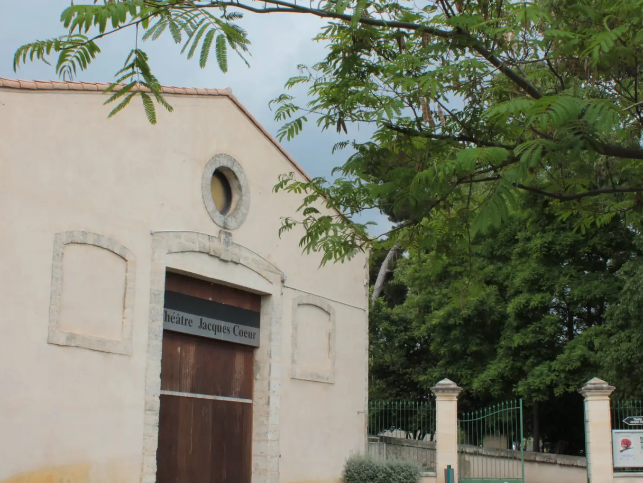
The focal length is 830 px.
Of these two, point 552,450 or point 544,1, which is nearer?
point 544,1

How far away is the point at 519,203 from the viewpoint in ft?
16.2

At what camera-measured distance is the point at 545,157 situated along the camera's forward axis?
528cm

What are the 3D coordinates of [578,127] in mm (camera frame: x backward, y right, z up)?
(-4896, 1501, 665)

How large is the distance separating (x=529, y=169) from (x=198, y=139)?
11.8 meters

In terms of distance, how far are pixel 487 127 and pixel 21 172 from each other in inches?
331

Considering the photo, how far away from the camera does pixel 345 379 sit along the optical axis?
1910 cm

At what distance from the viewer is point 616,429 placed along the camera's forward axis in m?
19.7

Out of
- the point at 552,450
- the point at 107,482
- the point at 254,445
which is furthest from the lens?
the point at 552,450

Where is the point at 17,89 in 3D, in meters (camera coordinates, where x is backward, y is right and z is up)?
(-12.56, -4.66, 2.33)

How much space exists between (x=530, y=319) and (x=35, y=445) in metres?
17.8

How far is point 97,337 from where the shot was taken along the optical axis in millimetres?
13277

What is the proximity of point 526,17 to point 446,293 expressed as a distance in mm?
2883

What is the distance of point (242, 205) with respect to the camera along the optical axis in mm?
16845

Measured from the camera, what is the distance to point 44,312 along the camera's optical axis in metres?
12.5

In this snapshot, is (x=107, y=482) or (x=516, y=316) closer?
(x=107, y=482)

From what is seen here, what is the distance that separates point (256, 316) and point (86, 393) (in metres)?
4.84

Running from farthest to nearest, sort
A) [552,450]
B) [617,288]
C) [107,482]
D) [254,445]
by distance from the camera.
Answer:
1. [552,450]
2. [617,288]
3. [254,445]
4. [107,482]

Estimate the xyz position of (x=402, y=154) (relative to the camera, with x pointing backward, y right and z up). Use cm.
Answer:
(-636, 62, 66)

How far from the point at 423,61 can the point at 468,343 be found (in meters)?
22.3

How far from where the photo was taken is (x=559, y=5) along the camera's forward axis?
6294 mm

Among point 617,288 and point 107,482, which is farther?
point 617,288

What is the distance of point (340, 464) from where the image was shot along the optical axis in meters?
18.6
